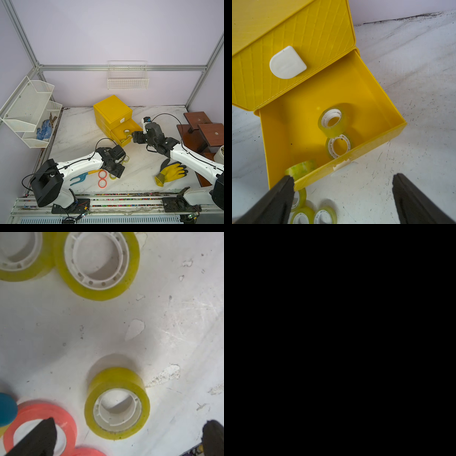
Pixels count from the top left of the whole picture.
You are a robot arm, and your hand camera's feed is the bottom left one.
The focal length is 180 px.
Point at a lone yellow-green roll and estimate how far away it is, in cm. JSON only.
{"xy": [117, 377], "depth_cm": 12.8}
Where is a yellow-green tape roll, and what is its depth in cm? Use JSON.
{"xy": [116, 403], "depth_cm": 15.0}
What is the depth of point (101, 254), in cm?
11.7
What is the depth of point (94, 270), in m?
0.120
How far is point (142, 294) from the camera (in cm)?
12.9
